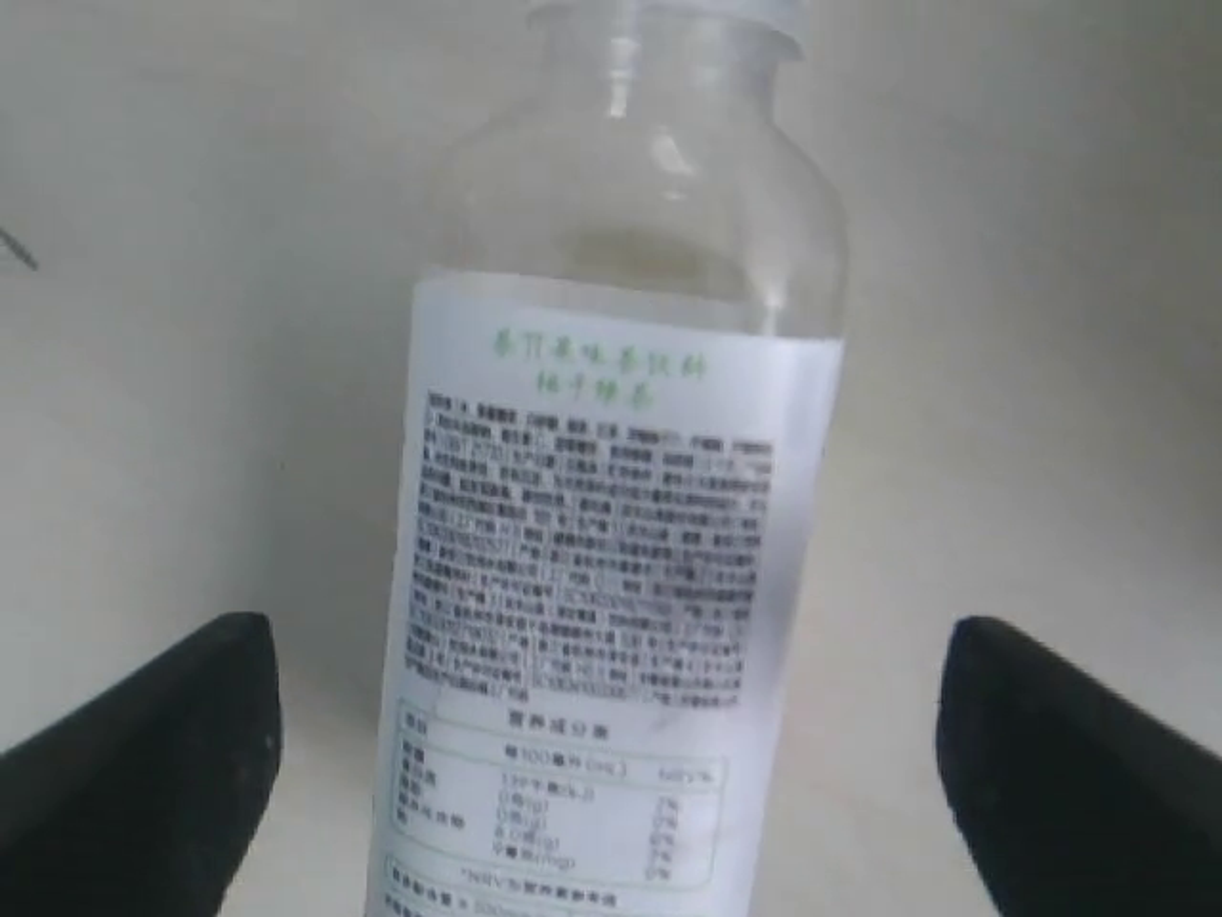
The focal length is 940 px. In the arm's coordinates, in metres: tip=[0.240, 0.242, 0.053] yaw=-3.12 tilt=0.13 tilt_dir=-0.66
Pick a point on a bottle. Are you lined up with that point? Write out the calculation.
Bottle: at (646, 478)
Spot straight below the gripper: (604, 673)
Error right in the picture ≈ 0.005 m
Error up in the picture ≈ 0.027 m
Picture right, in the arm's axes = (cos(yaw), sin(yaw)) = (cos(-3.12), sin(-3.12)) = (-1.000, -0.022)
Picture up, in the arm's axes = (-sin(yaw), cos(yaw)) = (0.022, -1.000)
Move = error right × picture right + error up × picture up = 0.005 × (-1.000, -0.022) + 0.027 × (0.022, -1.000) = (-0.004, -0.027) m
Target = tip + move = (0.240, 0.242) + (-0.004, -0.027) = (0.236, 0.215) m
Length of the move = √((-0.004)² + (-0.027)²) = 0.027 m
Lined up (within 0.02 m)? 0.027 ≥ 0.02, so no
